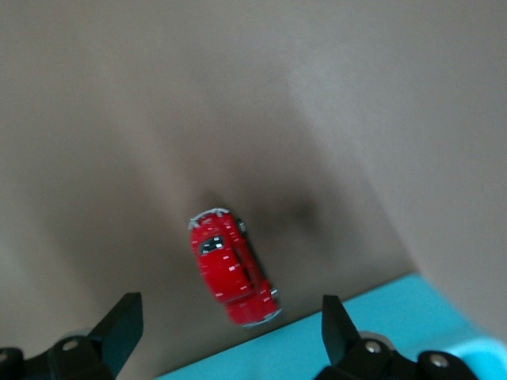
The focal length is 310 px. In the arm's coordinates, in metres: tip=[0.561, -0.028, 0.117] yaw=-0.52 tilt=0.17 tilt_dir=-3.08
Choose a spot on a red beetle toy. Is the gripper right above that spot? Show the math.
Red beetle toy: at (231, 268)
Where the gripper would land: (259, 231)
Gap right in the image ≈ -0.018 m
Gap up in the image ≈ -0.018 m
Image right, in the arm's axes = (cos(yaw), sin(yaw)) = (cos(-0.52), sin(-0.52)) = (0.868, -0.497)
Image up, in the arm's axes = (-sin(yaw), cos(yaw)) = (0.497, 0.868)
Move = gap right * image right + gap up * image up = -0.018 * (0.868, -0.497) + (-0.018) * (0.497, 0.868) = (-0.025, -0.007) m
Target = tip + move = (0.561, -0.028) + (-0.025, -0.007) = (0.536, -0.035) m
Distance to move = sqrt((-0.025)^2 + (-0.007)^2) = 0.026 m
Lined up (within 0.02 m)? 0.026 >= 0.02, so no
